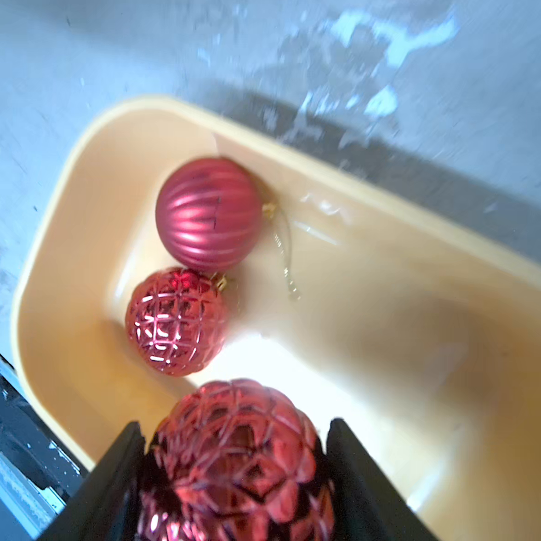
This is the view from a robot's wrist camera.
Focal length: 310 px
the yellow tray near (492, 386) / the faceted red ornament near (176, 317) distance (centimeters) = 15.3
the faceted red ornament near (176, 317) grasp width (centimeters) = 4.9
the shiny ribbed red bauble near (210, 199) width, estimated (centimeters) = 5.4
